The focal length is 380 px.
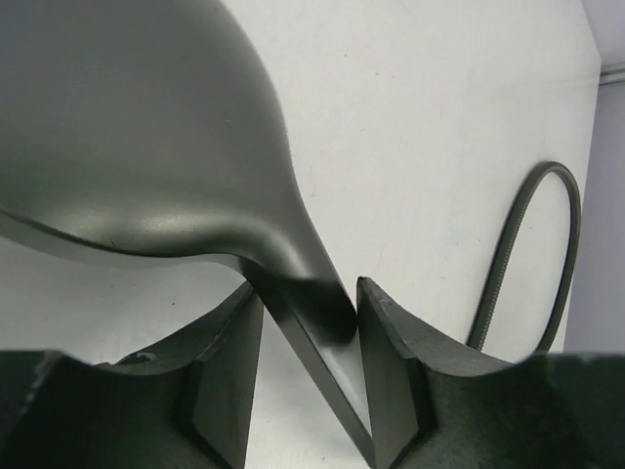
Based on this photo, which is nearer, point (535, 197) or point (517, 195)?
point (517, 195)

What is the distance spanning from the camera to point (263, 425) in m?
0.20

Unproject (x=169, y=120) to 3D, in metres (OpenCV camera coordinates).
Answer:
(-0.038, -0.031, 0.099)

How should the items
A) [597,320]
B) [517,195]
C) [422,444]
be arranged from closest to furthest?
[422,444] < [517,195] < [597,320]

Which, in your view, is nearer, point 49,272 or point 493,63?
point 49,272

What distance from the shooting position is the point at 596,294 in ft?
2.25

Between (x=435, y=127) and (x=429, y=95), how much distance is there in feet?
0.08

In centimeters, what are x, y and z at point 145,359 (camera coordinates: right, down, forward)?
(-3.4, 2.4, 7.6)

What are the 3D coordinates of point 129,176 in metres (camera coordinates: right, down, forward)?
(-0.045, -0.016, 0.092)

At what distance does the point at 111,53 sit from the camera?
9.4 cm

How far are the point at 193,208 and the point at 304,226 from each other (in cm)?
3.6

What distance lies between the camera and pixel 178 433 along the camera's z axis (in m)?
0.07

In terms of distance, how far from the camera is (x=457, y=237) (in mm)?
332

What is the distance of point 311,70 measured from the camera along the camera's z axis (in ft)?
0.65

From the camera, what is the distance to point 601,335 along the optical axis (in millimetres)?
674

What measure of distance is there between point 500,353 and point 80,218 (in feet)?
1.51

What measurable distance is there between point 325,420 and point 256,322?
0.425ft

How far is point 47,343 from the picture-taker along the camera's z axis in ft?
0.41

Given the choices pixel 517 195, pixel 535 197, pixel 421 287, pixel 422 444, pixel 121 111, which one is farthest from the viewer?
pixel 535 197

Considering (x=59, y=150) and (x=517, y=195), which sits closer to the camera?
(x=59, y=150)

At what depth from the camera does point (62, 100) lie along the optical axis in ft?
0.28

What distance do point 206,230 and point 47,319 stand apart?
0.07 m

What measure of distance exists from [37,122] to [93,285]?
0.07 metres
